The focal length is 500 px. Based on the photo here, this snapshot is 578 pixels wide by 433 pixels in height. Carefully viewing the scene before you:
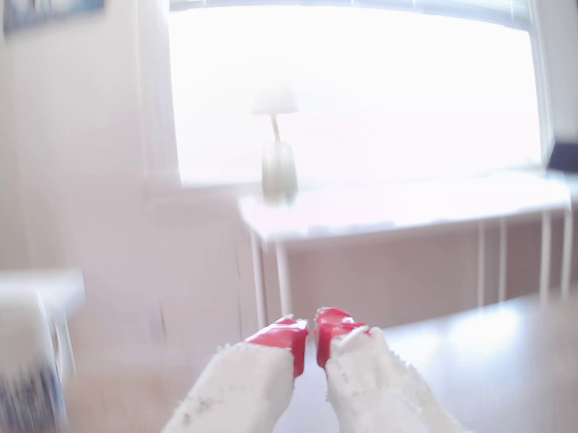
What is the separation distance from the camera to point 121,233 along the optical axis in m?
2.316

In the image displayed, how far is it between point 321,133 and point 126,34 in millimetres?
1087

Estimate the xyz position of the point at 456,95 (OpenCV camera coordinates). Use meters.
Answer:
(0.913, -0.665, 2.487)

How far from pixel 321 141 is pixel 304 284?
0.701 metres

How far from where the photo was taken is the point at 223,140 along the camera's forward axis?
2340 millimetres

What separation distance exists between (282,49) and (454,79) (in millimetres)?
948

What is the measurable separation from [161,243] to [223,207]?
352mm

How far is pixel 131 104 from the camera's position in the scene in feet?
7.290

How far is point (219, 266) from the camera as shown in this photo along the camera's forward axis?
2414 mm

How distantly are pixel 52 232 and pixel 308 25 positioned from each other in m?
1.648

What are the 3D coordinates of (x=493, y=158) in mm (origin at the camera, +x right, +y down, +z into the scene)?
(1170, -338, 2586)

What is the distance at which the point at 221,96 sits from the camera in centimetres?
229.9

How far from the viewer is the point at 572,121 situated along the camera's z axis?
8.277 feet

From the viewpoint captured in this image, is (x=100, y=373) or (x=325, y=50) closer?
(x=100, y=373)

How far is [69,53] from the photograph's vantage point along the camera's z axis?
2111mm

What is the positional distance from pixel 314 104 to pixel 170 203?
850mm

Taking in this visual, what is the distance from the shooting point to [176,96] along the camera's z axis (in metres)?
2.265

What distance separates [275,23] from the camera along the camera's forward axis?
7.441 ft

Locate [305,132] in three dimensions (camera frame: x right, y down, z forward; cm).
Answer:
(8.2, -40.9, 239.4)

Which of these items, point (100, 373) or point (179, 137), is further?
point (179, 137)

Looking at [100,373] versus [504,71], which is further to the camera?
[504,71]
